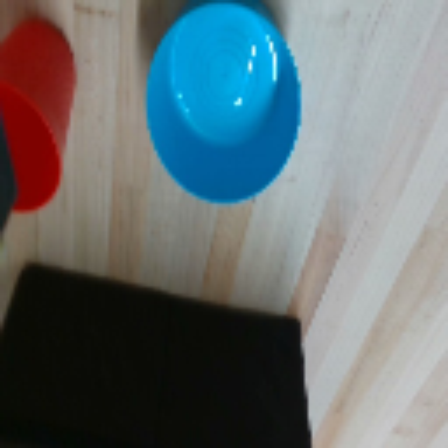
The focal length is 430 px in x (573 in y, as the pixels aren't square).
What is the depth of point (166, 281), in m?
0.47
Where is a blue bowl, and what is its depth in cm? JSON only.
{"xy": [222, 103], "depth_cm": 36.2}
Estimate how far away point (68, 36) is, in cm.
34.0
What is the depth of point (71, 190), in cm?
41.7
